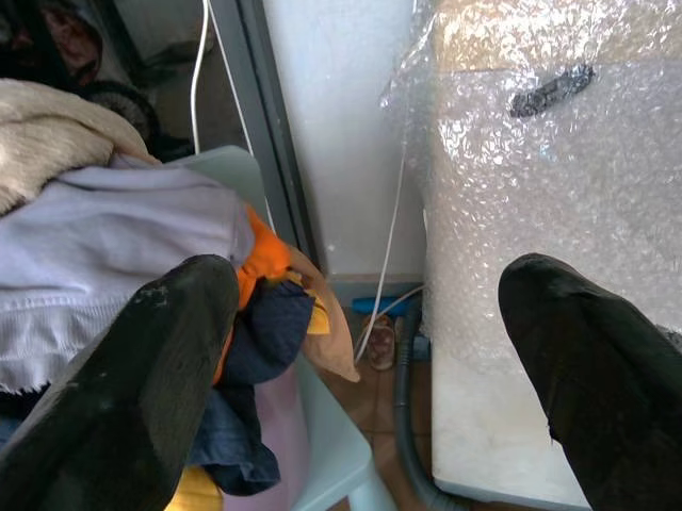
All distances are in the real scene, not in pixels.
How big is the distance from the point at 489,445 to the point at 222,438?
0.521m

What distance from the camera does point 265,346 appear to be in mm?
366

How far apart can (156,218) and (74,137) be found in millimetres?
108

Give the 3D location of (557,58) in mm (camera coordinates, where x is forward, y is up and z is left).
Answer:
(305, 137, -151)

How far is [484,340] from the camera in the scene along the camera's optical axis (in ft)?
1.430

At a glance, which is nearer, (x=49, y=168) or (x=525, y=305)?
(x=525, y=305)

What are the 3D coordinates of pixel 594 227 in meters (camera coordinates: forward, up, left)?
(0.353, 0.021, -0.205)

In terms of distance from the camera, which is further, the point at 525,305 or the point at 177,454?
the point at 525,305

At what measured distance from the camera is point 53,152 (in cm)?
31.0

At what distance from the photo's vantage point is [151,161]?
40.6 centimetres

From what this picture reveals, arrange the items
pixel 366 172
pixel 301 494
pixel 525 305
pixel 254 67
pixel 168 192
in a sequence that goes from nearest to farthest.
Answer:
1. pixel 525 305
2. pixel 168 192
3. pixel 301 494
4. pixel 254 67
5. pixel 366 172

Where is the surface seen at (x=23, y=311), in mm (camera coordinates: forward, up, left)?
(262, -36, 193)

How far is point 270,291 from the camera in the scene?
0.402m

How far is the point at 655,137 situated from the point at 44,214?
1.396 ft

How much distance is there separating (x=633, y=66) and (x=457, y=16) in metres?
0.125

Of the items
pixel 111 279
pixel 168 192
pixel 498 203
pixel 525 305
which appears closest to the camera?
pixel 525 305

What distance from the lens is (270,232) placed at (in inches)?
16.64

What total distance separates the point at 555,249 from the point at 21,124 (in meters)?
0.419

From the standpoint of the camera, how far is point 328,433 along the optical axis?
2.204 feet

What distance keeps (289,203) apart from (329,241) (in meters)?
0.169

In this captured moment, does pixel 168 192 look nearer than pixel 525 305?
No

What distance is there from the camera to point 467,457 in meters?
0.722

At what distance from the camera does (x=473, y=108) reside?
1.106 ft
